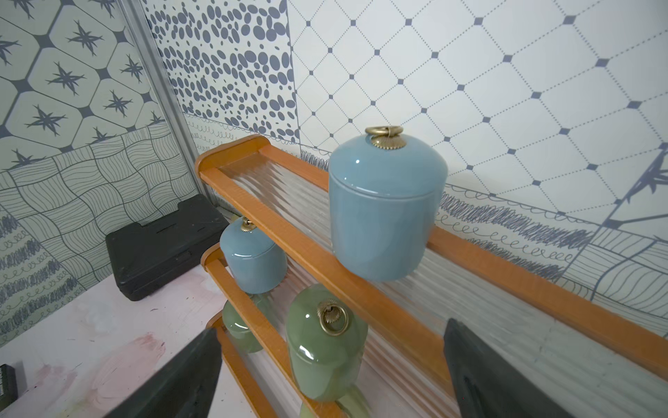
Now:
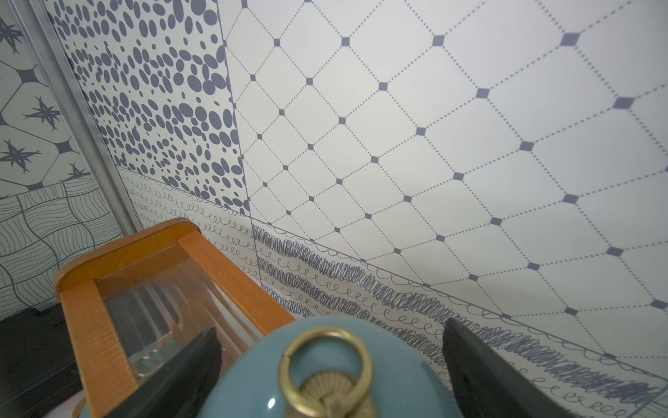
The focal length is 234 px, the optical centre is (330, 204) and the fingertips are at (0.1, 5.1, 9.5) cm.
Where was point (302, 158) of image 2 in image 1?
[344, 87]
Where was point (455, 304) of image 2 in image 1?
[456, 191]
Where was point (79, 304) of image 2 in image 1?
[216, 176]
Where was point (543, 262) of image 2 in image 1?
[518, 146]
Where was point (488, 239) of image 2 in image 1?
[481, 135]
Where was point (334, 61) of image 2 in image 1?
[373, 4]
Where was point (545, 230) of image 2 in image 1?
[519, 121]
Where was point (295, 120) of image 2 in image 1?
[340, 55]
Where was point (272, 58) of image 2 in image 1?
[324, 6]
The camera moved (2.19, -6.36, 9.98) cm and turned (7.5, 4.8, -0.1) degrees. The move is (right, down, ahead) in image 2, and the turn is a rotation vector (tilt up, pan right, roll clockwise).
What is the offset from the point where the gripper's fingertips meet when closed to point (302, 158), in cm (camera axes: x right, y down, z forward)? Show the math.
Match in image 1: (344, 87)
Lens distortion: small, but non-square pixels can throw off triangulation
Estimated depth: about 24.7 cm
Right of the camera: about -3.0 cm
Down from the camera: about -4.5 cm
Offset = (right, down, depth) - fingertips = (-3.0, -4.5, 24.7) - (0.1, 5.1, 9.5) = (-3.1, -9.6, 15.2) cm
Between the fingers? no
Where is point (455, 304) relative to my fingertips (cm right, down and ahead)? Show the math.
Match in image 1: (456, 191)
Lens distortion: small, but non-square pixels can throw off triangulation
Estimated depth: about 22.7 cm
Right of the camera: about 12.1 cm
Down from the camera: about 9.0 cm
Offset = (right, down, depth) - fingertips = (12.1, 9.0, 22.7) - (0.1, 5.1, 9.5) = (12.0, 3.9, 13.2) cm
Between the fingers? no
